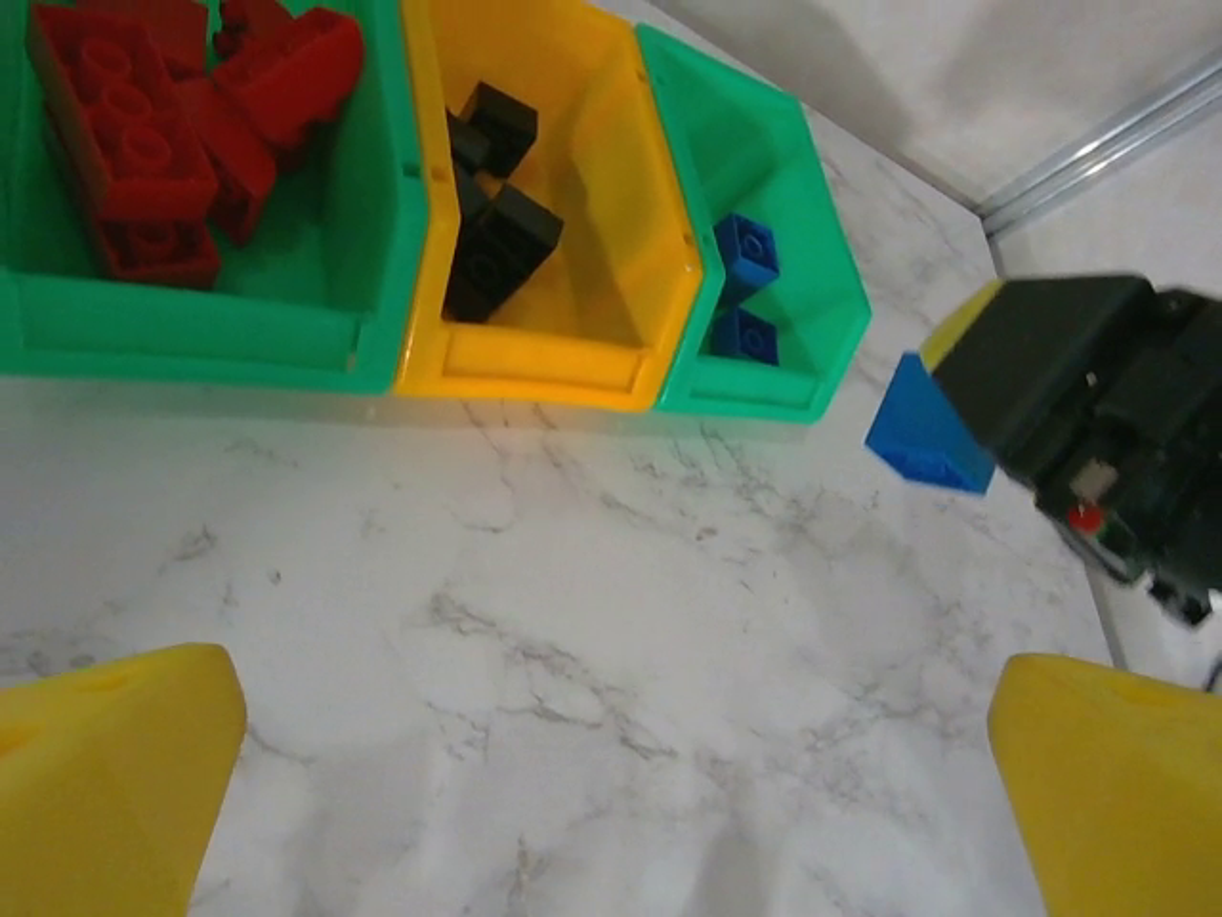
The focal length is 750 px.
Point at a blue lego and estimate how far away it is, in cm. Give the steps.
Location: (745, 239)
Endpoints: (745, 217), (749, 296)
Span in pixels = √((749 − 745)² + (296 − 217)²) = 79 px
Real span ≈ 4.3 cm
Depth = focal length × real span ÷ span in pixels = 750 × 4.3 ÷ 79 = 40.8 cm
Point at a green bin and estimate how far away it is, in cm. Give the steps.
Location: (745, 153)
Endpoints: (749, 77), (766, 417)
Span in pixels = √((766 − 749)² + (417 − 77)²) = 340 px
Real span ≈ 18.2 cm
Depth = focal length × real span ÷ span in pixels = 750 × 18.2 ÷ 340 = 40.1 cm
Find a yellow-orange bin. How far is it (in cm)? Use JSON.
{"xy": [569, 71], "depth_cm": 35.5}
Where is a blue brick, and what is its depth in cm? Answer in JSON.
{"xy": [745, 335], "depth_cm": 40.7}
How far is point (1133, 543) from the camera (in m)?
0.186
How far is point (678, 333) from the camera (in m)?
0.321
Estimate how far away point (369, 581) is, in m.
0.268
